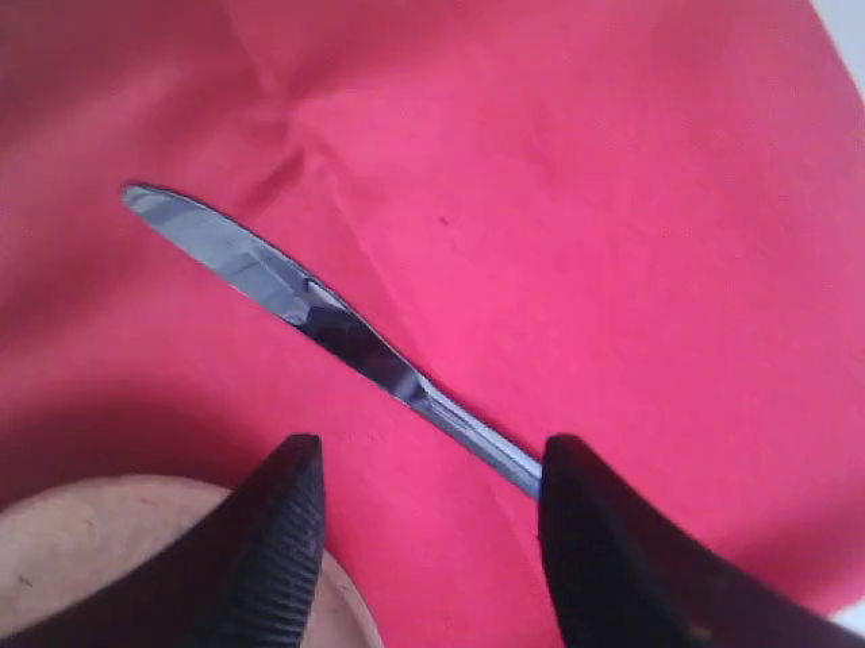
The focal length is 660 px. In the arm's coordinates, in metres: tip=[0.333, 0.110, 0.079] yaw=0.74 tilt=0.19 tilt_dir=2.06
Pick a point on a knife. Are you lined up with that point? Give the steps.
Knife: at (312, 316)
Where the gripper would land: (415, 352)
Gap right in the picture ~ -0.032 m
Gap up in the picture ~ 0.012 m
Picture right, in the arm's axes = (cos(yaw), sin(yaw)) = (cos(0.74), sin(0.74)) = (0.738, 0.674)
Picture up, in the arm's axes = (-sin(yaw), cos(yaw)) = (-0.674, 0.738)
Move = gap right * picture right + gap up * picture up = -0.032 * (0.738, 0.674) + 0.012 * (-0.674, 0.738) = (-0.032, -0.013) m
New position = tip + move = (0.333, 0.110) + (-0.032, -0.013) = (0.301, 0.097) m
Length of the move = sqrt((-0.032)**2 + (-0.013)**2) = 0.035 m
Lined up (within 0.02 m)? 0.035 >= 0.02, so no
